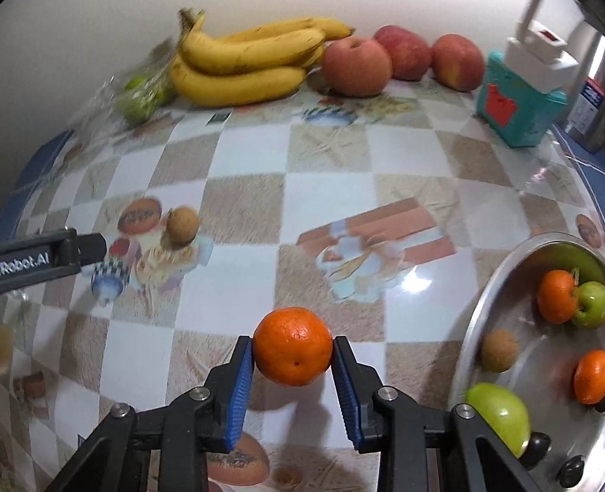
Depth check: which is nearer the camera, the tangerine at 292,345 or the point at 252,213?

Looks like the tangerine at 292,345.

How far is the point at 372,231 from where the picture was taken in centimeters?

That's 17.2 centimetres.

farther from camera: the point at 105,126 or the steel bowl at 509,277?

The farther one is the point at 105,126.

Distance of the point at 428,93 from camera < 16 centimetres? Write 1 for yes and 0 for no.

0

